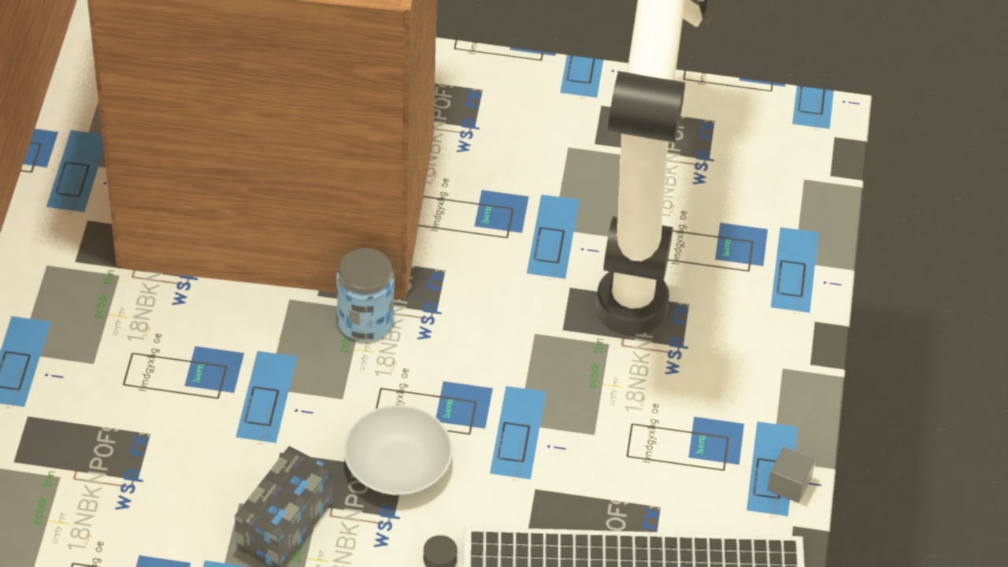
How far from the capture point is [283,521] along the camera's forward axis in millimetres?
3701

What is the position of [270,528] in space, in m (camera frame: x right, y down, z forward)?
(-0.291, 0.305, 3.694)

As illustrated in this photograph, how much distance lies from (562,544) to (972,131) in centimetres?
172.4

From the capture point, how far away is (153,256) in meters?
4.008

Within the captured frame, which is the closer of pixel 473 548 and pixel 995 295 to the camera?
pixel 473 548

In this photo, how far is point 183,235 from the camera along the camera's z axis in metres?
3.965

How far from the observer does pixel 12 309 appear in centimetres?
398.9

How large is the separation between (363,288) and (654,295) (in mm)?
404

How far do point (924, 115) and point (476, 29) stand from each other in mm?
812

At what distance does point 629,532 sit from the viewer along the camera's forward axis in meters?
3.786

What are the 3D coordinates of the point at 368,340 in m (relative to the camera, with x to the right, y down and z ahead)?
(-0.182, 0.076, 3.968)

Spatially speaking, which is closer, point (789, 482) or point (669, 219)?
point (789, 482)

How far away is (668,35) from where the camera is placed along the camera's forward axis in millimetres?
3596

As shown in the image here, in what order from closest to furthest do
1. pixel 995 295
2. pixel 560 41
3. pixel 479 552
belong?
pixel 479 552 < pixel 995 295 < pixel 560 41

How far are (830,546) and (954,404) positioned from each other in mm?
357

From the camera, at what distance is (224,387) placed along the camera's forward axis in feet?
12.865

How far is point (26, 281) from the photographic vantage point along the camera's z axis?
158.23 inches
